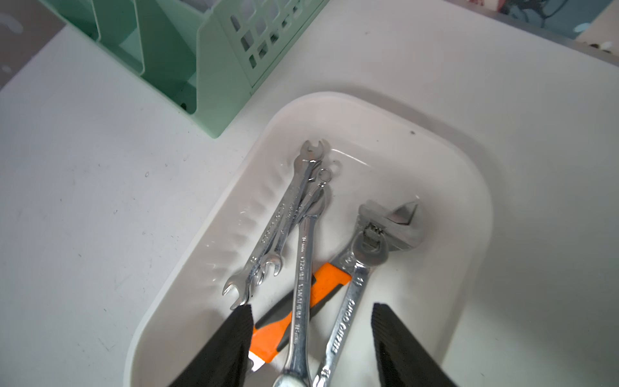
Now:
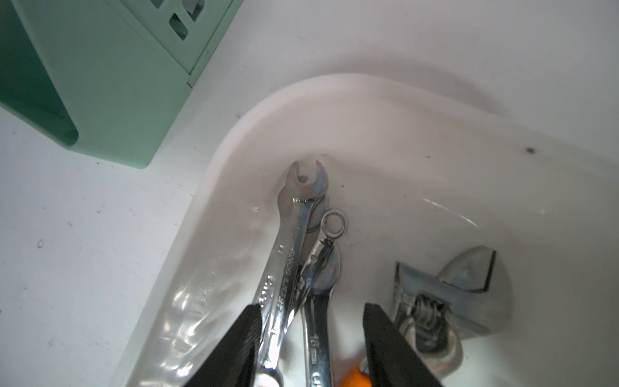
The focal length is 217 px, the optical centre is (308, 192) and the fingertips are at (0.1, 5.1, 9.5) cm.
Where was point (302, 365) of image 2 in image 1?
[295, 259]
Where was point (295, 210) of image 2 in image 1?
[304, 166]
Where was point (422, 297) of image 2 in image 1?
[370, 225]
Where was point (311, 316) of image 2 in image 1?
[304, 227]
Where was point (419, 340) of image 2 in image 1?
[365, 247]
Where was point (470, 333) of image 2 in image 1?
[396, 247]
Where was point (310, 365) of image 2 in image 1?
[300, 254]
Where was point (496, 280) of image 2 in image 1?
[416, 219]
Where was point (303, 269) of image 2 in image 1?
[302, 201]
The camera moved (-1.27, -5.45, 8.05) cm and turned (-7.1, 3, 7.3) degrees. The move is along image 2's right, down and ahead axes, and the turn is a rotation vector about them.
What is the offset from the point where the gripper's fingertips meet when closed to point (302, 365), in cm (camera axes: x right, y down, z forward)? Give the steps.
Same point in image 1: (295, 259)
Lens distortion: small
Without the rotation = (295, 259) rotated by (7.1, -3, -7.3) degrees = (291, 233)
Shift in y = 233 − 365 = -132 px
Pixels from centre = 233 − 192 = 41 px
Depth = (focal length × move down − pixels from centre × move ahead) ÷ shift = (217 × (-5.45) − 41 × 8.05) ÷ (-132) = (-1182.65 − 330.05) ÷ (-132) = -1512.7 ÷ (-132) = 11.5 cm
Right of the camera ≈ -0.3 cm
Down from the camera ≈ 8.6 cm
Offset = (right, down, depth) − fingertips = (-0.3, 8.6, 11.5) − (0.1, 5.1, 9.5) = (-0.4, 3.5, 2.0) cm
Between the fingers? no
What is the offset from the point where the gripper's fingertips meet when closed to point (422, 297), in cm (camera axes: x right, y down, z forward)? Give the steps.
Same point in image 1: (370, 225)
Lens distortion: small
Without the rotation = (370, 225) rotated by (7.1, -3, -7.3) degrees = (359, 190)
Shift in y = 190 − 297 = -107 px
Pixels from centre = 190 − 192 = -2 px
Depth = (focal length × move down − pixels from centre × move ahead) ÷ shift = (217 × (-5.45) − (-2) × 8.05) ÷ (-107) = (-1182.65 − (-16.1)) ÷ (-107) = -1166.55 ÷ (-107) = 10.9 cm
Right of the camera ≈ 5.8 cm
Down from the camera ≈ 4.9 cm
Offset = (right, down, depth) − fingertips = (5.8, 4.9, 10.9) − (0.1, 5.1, 9.5) = (5.7, -0.2, 1.4) cm
Between the fingers? no
